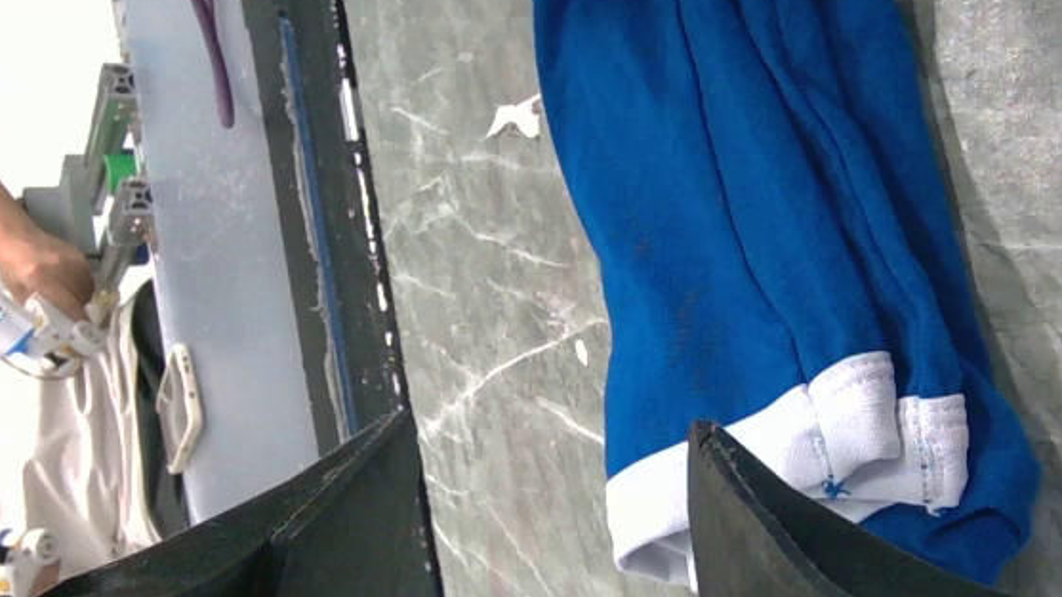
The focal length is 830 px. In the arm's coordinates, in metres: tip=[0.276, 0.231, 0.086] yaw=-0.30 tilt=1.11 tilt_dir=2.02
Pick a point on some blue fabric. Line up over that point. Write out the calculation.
Blue fabric: at (721, 46)
Going straight down, the gripper lands at: (736, 399)
Gap right in the image ~ -0.008 m
Gap up in the image ~ 0.075 m
Image right, in the arm's axes = (cos(yaw), sin(yaw)) = (cos(-0.30), sin(-0.30)) = (0.955, -0.296)
Image up, in the arm's axes = (-sin(yaw), cos(yaw)) = (0.296, 0.955)
Move = gap right * image right + gap up * image up = -0.008 * (0.955, -0.296) + 0.075 * (0.296, 0.955) = (0.015, 0.074) m
Goal = tip + move = (0.276, 0.231) + (0.015, 0.074) = (0.291, 0.305) m
Length of the move = sqrt(0.015**2 + 0.074**2) = 0.076 m
Already lined up (within 0.02 m)? 0.076 >= 0.02, so no
